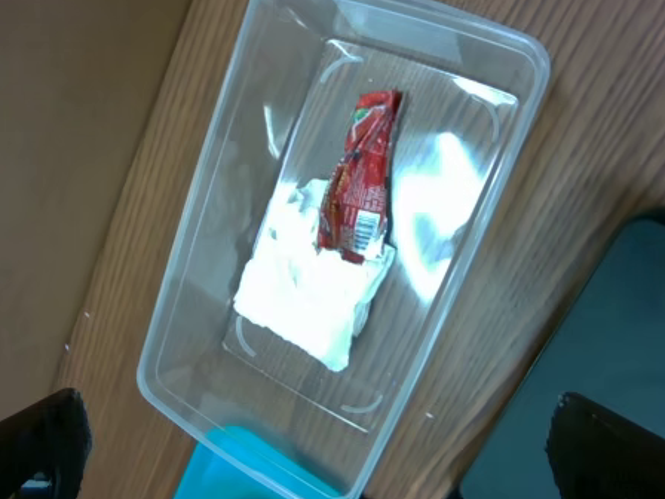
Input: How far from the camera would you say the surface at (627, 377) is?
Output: 33.4 cm
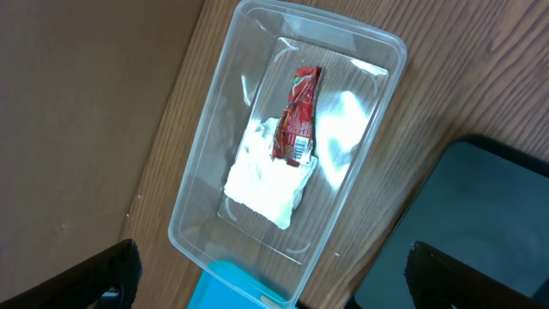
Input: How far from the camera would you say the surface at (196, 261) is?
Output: 34.9 cm
